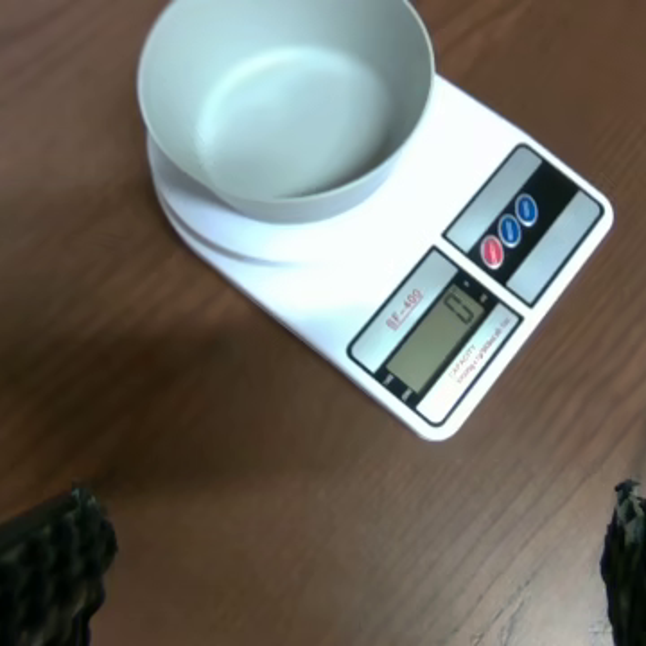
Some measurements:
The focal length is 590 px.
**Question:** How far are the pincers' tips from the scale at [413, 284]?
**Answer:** About 7.4 in.

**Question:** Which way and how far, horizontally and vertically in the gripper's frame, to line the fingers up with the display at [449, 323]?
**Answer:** Right: 1.6 in, down: 1.9 in.

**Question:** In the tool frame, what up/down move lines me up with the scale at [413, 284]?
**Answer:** Down: 1.2 in.

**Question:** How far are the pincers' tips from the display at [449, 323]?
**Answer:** About 7.3 in.

